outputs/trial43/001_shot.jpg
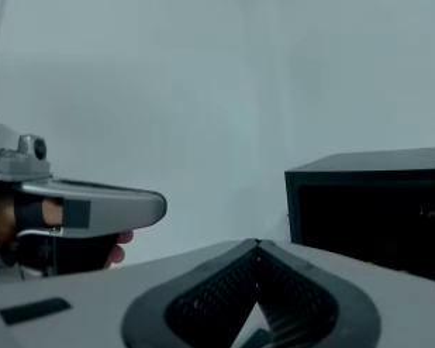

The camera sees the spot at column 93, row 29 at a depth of 0.507 m.
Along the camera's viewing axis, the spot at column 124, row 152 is 0.604 m out.
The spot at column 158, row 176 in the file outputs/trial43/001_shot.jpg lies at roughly 0.668 m from the camera.
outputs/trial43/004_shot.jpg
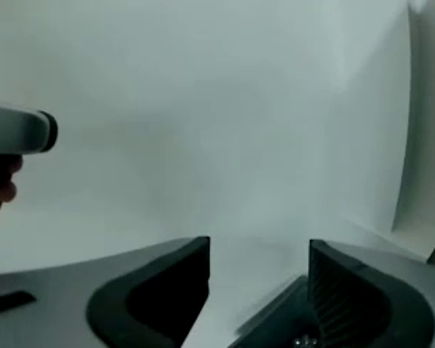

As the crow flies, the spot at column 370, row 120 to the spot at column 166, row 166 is 0.383 m.
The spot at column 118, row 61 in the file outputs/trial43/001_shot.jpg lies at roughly 0.566 m from the camera.
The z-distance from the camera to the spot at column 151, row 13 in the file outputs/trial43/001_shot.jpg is 0.602 m.
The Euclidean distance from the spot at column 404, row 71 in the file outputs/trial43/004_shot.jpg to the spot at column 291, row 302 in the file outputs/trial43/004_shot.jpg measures 0.533 m.
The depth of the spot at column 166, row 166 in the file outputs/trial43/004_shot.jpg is 0.302 m.
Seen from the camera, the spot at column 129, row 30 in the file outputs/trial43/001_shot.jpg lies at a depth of 0.568 m.
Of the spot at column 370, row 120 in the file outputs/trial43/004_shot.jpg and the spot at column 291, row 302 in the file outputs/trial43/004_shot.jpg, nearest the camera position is the spot at column 370, row 120 in the file outputs/trial43/004_shot.jpg.
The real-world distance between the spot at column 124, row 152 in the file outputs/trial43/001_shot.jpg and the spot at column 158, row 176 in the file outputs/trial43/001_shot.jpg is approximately 0.125 m.
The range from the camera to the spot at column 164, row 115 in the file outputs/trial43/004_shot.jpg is 0.275 m.
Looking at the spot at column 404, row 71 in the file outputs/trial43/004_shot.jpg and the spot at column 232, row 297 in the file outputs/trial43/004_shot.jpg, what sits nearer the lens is the spot at column 404, row 71 in the file outputs/trial43/004_shot.jpg.
